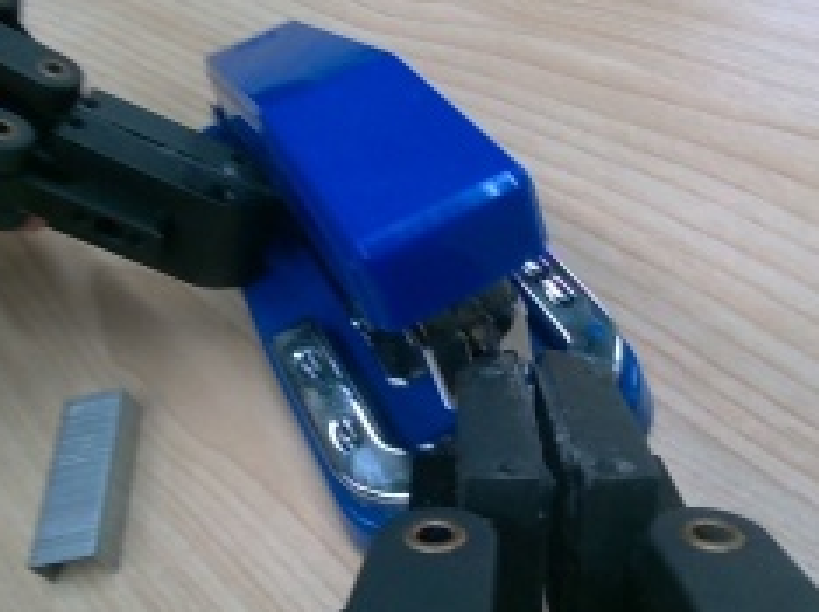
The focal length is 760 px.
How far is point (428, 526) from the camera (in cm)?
6.9
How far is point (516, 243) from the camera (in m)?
0.089
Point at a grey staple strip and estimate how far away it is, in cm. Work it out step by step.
Position in the image: (85, 505)
Endpoints: (50, 478), (126, 490)
Size in pixels = √((126 - 50)² + (490 - 478)²) = 77 px
Real size ≈ 1.4 cm
Distance from the camera = focal length × real size / size in pixels = 760 × 1.4 / 77 = 13.8 cm
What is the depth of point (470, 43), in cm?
21.7
